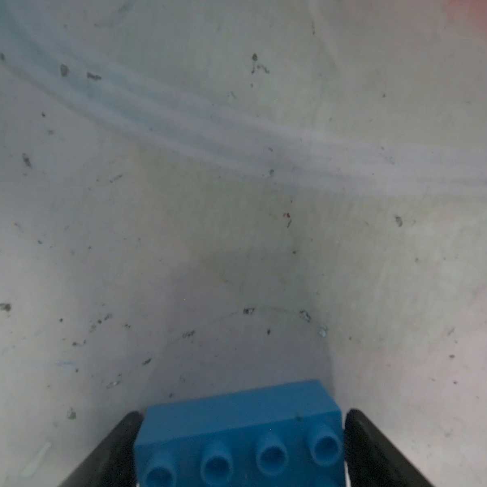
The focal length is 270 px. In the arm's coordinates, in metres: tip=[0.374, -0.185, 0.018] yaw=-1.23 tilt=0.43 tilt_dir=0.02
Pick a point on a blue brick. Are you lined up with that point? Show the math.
Blue brick: pixel (242, 438)
Where the gripper would land: (243, 415)
Error right in the image ≈ -0.002 m
Error up in the image ≈ 0.002 m
Image right, in the arm's axes = (cos(yaw), sin(yaw)) = (cos(-1.23), sin(-1.23)) = (0.334, -0.942)
Image up, in the arm's axes = (-sin(yaw), cos(yaw)) = (0.942, 0.334)
Move = error right · image right + error up · image up = -0.002 · (0.334, -0.942) + 0.002 · (0.942, 0.334) = (0.001, 0.003) m
Target = tip + move = (0.374, -0.185) + (0.001, 0.003) = (0.375, -0.182) m
Length of the move = √(0.001² + 0.003²) = 0.003 m
Lined up (within 0.02 m)? 0.003 < 0.02, so yes
